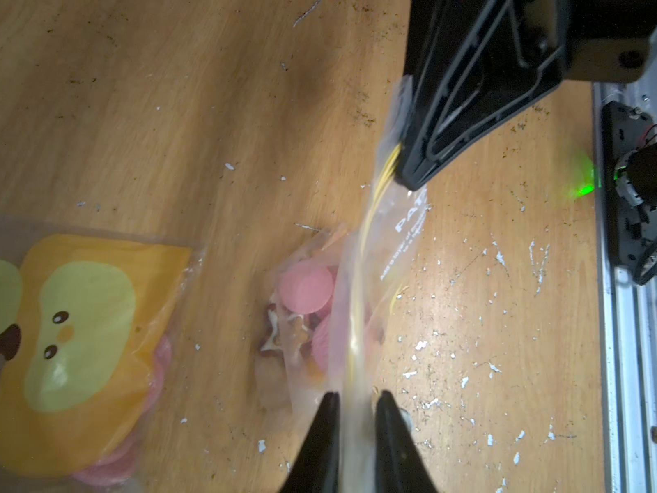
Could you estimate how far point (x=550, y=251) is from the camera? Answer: Around 27.3 centimetres
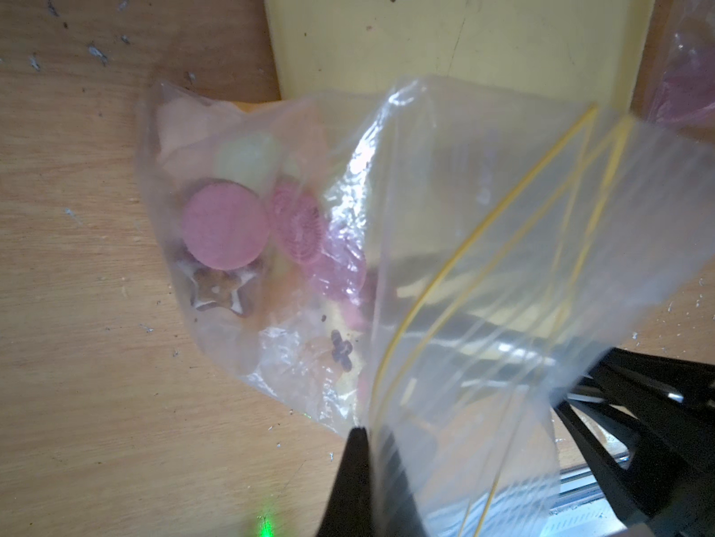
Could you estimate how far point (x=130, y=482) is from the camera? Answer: Around 23.0 centimetres
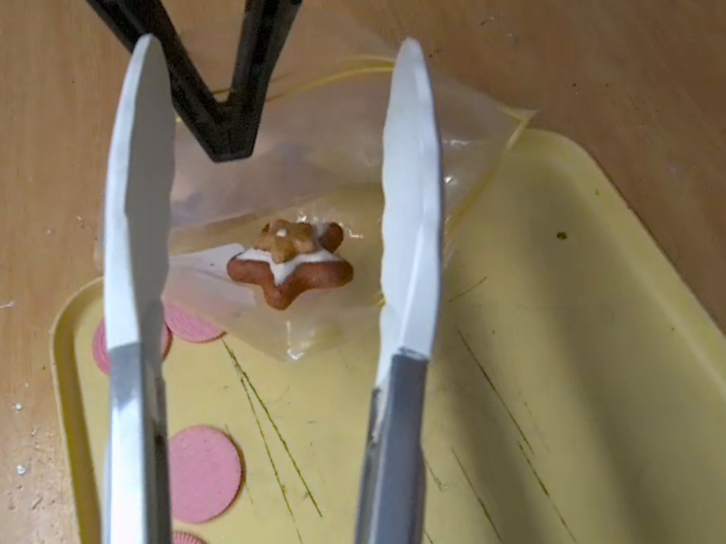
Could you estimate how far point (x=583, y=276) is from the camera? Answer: Around 31.7 centimetres
